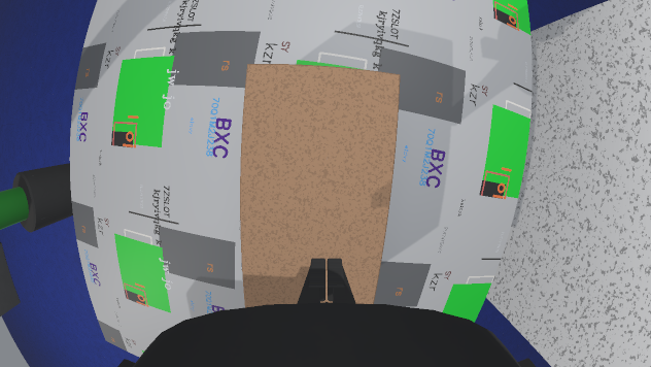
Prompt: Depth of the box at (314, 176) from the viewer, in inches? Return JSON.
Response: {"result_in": 5.6}

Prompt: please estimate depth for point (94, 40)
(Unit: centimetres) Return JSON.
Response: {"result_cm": 17.3}

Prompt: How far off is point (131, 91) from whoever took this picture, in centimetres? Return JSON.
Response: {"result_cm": 18.7}

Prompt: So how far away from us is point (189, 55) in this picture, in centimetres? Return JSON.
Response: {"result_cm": 18.5}

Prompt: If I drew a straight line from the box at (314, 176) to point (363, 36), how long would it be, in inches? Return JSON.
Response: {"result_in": 5.2}

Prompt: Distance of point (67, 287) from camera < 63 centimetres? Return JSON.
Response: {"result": false}

